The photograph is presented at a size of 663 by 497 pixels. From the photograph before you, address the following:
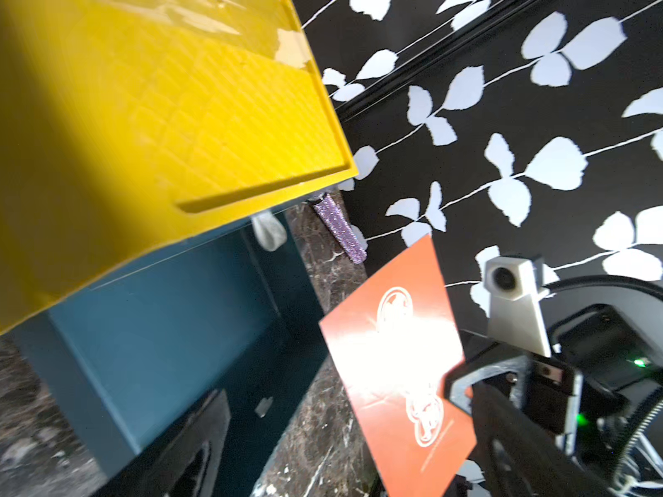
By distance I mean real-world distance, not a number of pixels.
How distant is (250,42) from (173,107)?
0.083 m

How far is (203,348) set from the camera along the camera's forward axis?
246mm

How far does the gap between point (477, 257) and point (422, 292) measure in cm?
57.0

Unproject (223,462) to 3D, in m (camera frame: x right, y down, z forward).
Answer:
(-0.077, 0.145, 0.211)

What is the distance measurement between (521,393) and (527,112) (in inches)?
23.63

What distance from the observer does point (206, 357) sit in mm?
247

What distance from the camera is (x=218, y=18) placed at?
0.138 meters

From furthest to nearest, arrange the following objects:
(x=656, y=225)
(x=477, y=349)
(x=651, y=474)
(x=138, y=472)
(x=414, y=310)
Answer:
(x=656, y=225), (x=651, y=474), (x=477, y=349), (x=414, y=310), (x=138, y=472)

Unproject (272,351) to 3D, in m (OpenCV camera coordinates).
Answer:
(-0.063, 0.104, 0.308)

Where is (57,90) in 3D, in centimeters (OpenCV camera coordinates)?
(-7.2, -3.9, 7.6)

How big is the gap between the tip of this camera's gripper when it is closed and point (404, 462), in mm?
115

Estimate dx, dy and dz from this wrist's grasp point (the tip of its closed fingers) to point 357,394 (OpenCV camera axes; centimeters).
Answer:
(1.0, 2.6, 5.7)

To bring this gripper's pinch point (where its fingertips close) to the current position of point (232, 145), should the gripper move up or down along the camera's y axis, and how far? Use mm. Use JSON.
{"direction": "up", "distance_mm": 90}

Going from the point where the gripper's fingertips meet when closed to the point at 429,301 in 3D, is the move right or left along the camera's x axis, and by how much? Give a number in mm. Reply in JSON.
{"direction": "right", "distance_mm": 61}

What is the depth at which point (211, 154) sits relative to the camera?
110mm

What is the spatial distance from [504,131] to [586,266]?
324 mm

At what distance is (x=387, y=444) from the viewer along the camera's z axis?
166 mm

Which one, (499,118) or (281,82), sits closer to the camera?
(281,82)

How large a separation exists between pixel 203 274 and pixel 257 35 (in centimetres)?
18.5

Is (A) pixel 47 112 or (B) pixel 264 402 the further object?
(B) pixel 264 402

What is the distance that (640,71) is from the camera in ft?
1.589

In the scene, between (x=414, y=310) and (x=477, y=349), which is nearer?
(x=414, y=310)

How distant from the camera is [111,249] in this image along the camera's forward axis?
0.275 ft

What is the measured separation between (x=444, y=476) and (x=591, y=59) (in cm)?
73.8

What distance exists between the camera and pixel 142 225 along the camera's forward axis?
8.3 cm

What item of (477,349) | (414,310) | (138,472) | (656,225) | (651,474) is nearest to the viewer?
(138,472)

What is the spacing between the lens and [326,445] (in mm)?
436
